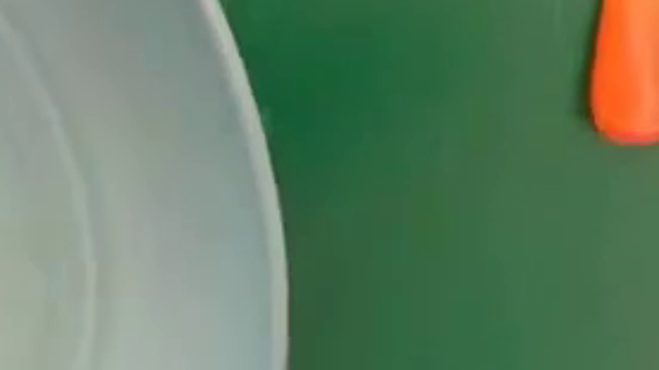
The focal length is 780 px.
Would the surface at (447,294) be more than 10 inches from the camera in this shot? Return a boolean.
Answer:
False
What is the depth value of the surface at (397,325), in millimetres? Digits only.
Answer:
165
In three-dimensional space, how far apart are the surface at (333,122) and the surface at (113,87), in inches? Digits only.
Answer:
1.6
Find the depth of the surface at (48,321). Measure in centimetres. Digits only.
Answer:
14.9
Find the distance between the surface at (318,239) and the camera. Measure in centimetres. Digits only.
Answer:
15.5
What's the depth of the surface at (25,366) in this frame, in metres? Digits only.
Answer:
0.152
